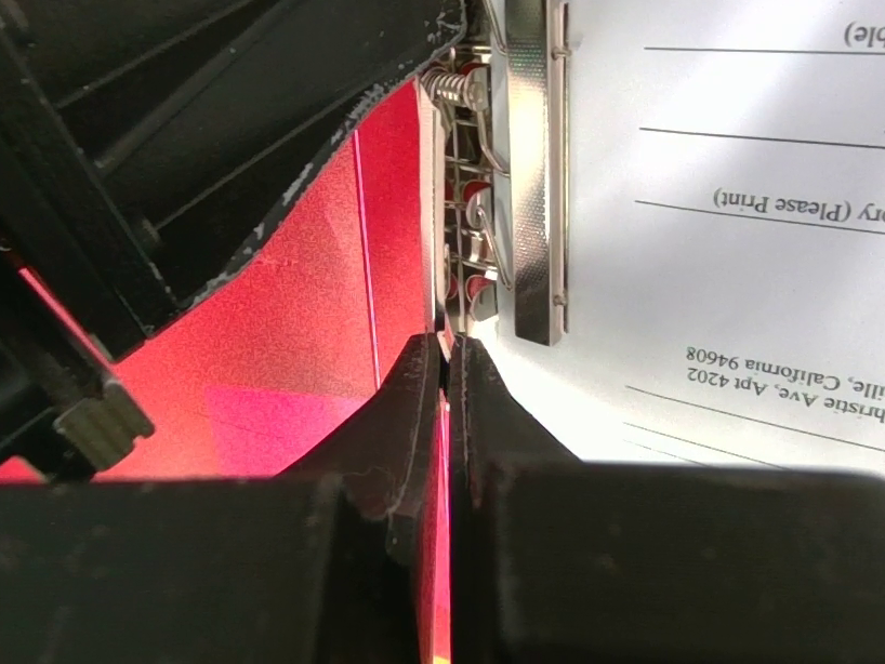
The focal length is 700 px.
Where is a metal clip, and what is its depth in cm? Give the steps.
Position in the image: (533, 161)
Edges: (509, 170), (565, 168)
Span in the image = √((565 − 509)² + (170 − 168)²) = 56 px
Physical span ≈ 1.1 cm
Depth = focal length × physical span ÷ span in the image = 700 × 1.1 ÷ 56 = 13.8 cm
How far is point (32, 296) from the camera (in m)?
0.08
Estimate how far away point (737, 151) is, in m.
0.12
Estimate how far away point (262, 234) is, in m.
0.10
